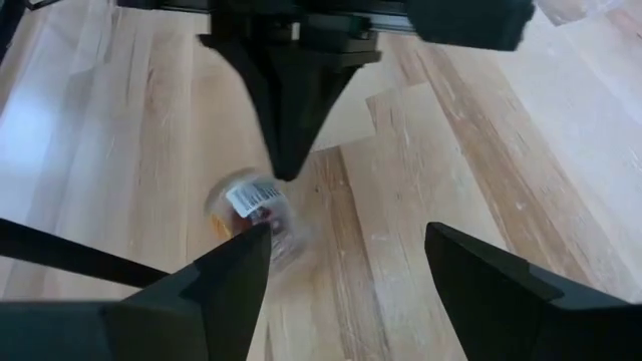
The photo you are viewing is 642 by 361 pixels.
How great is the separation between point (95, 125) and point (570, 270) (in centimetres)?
34.4

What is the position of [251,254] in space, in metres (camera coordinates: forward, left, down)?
(0.085, 0.019, 0.019)

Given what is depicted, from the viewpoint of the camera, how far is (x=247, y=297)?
83mm

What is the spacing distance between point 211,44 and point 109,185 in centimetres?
15.4

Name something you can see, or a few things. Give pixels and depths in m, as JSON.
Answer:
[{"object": "jar", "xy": [251, 207], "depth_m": 0.154}]

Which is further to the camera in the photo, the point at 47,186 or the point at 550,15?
the point at 47,186

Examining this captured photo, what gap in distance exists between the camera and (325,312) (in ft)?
0.546

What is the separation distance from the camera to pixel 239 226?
0.527 ft

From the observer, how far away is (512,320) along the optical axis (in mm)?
66

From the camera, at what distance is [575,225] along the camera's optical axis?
15.9 centimetres

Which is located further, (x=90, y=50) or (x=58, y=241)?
(x=90, y=50)

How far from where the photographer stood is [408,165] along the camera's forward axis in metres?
0.193

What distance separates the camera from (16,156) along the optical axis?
27.7 cm

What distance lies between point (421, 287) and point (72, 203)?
25.0cm

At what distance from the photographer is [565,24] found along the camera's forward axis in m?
0.216

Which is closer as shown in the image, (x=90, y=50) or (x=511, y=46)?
(x=511, y=46)

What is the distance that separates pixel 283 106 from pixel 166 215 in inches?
4.66

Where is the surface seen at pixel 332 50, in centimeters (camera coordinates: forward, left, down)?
(12.9, -0.4, -5.3)
